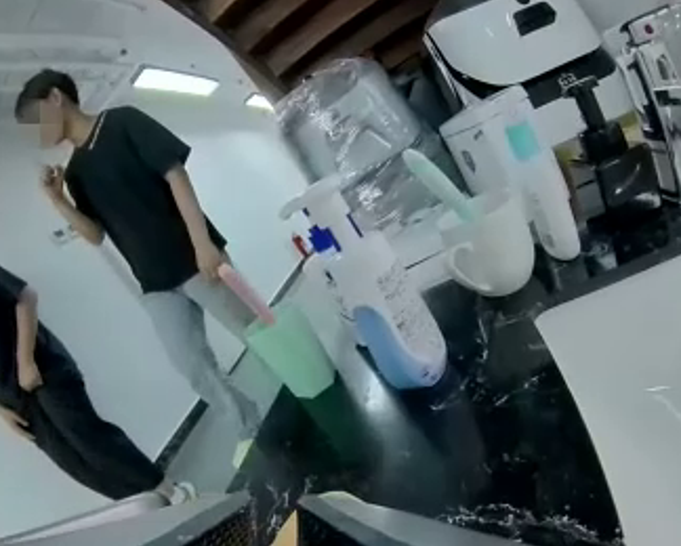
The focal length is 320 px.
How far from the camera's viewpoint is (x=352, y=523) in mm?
71

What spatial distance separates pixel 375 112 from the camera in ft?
3.87

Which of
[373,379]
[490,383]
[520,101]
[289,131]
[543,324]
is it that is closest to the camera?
[490,383]

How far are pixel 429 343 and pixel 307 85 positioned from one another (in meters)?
1.24

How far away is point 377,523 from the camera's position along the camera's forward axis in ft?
0.23

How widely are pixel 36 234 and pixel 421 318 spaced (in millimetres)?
2169

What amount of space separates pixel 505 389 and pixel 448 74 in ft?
4.64

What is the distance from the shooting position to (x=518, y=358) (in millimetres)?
214

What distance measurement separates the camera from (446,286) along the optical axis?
0.36 meters

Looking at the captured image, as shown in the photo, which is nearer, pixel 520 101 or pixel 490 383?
pixel 490 383

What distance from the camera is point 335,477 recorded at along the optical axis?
0.632 feet

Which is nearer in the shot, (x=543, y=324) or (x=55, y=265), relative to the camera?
(x=543, y=324)

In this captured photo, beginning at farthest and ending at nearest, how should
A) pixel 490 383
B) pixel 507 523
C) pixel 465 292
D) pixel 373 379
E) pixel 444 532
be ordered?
pixel 465 292 → pixel 373 379 → pixel 490 383 → pixel 507 523 → pixel 444 532

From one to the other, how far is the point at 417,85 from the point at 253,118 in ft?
9.75

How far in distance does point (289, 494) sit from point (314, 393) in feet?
0.38

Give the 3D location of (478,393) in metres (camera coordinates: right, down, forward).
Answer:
(0.096, 0.078, 0.203)

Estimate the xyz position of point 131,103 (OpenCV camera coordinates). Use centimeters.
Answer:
(-165.6, -151.4, 223.8)

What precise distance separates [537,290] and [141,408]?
203.3 centimetres

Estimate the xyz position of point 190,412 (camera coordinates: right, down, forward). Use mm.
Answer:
(-1000, 928, 1830)

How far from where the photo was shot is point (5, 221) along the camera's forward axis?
122.5 cm

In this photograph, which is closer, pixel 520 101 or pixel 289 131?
pixel 520 101

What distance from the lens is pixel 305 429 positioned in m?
0.26

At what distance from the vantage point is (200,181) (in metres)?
2.85
